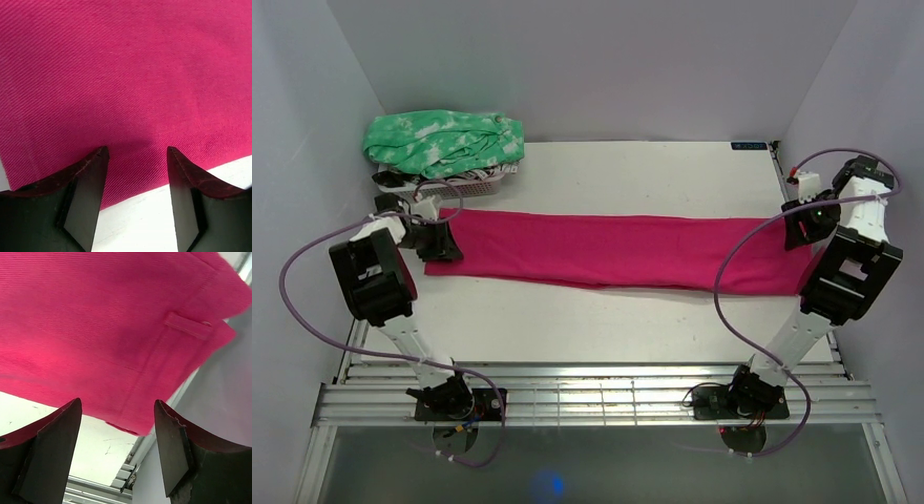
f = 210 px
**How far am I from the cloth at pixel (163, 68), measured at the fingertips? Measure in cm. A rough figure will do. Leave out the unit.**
6

